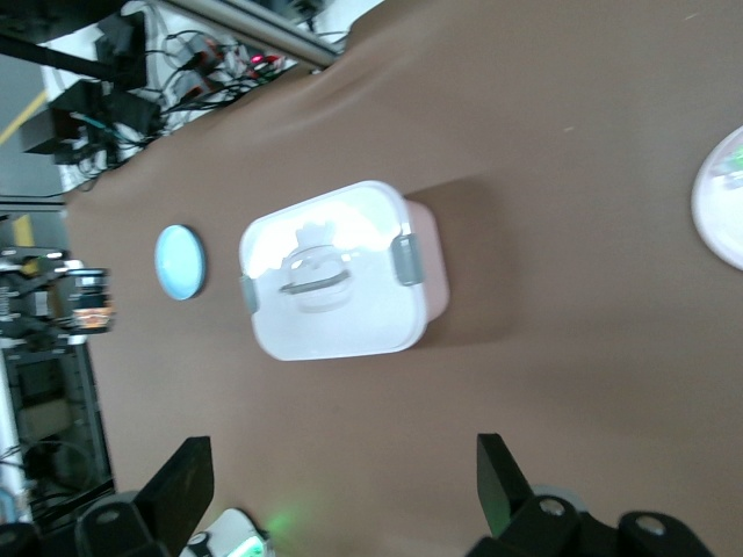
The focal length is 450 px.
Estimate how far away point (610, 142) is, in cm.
57.6
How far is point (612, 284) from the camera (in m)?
0.593
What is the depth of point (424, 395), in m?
0.777
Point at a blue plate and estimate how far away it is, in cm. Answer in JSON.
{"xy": [179, 250], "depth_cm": 112.3}
